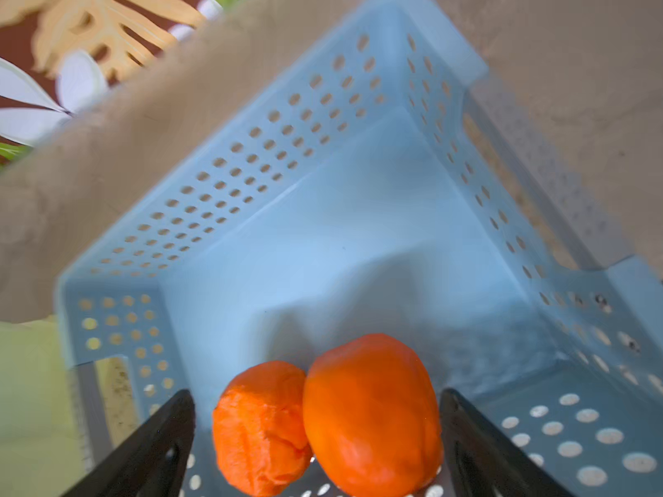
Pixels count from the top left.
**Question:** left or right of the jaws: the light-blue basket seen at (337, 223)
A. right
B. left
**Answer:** A

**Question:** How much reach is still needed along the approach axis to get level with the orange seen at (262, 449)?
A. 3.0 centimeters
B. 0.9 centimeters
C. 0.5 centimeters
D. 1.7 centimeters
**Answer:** A

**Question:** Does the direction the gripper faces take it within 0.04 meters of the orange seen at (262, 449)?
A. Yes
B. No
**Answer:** B

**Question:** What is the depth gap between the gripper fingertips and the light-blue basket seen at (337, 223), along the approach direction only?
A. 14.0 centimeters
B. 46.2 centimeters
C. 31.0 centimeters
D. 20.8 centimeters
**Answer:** A

